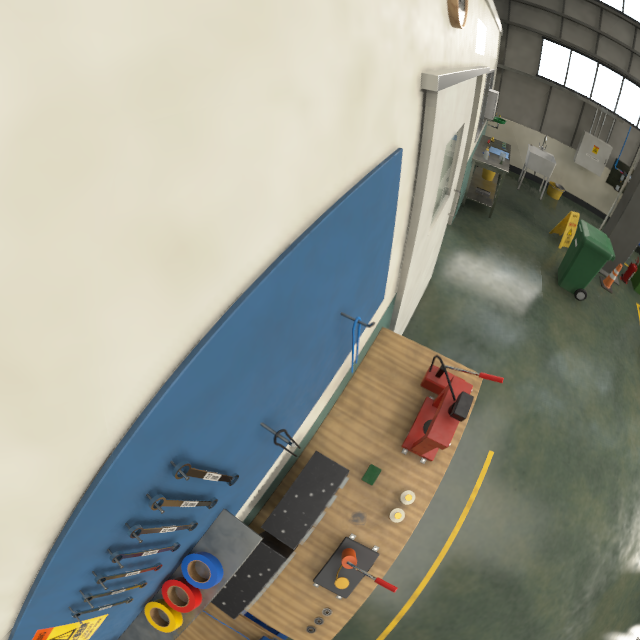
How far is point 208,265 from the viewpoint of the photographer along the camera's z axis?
0.356 meters

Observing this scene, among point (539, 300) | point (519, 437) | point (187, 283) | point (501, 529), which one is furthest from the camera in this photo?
point (539, 300)

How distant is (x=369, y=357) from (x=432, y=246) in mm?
1031

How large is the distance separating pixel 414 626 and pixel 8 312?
276.1 cm

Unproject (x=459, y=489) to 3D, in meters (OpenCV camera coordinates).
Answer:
(1.115, 1.355, 1.800)

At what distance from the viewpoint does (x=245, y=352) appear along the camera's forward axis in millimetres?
495

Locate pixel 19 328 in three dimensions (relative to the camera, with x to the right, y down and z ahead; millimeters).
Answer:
(-275, 8, 155)

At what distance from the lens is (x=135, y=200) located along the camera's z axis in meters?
0.224

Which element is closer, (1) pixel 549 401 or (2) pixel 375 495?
(2) pixel 375 495

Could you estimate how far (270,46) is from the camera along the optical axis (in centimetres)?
23.8

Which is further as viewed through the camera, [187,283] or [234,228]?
[234,228]

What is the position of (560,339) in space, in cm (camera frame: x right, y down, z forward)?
(273.0, 22.1, 241.0)

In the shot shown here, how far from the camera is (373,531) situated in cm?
107.6

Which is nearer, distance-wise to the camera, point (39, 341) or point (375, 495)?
point (39, 341)

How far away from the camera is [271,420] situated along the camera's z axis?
74.7 cm

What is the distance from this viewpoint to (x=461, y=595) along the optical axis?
1263mm

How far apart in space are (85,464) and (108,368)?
0.528ft

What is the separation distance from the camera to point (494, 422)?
2.064 metres

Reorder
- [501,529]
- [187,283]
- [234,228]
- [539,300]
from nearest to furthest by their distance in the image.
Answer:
1. [187,283]
2. [234,228]
3. [501,529]
4. [539,300]

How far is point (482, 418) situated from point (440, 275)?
5.431 ft

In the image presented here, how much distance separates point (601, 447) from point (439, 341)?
7.373 feet

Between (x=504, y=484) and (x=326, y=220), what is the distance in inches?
98.61

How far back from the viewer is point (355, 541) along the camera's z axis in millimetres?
1042
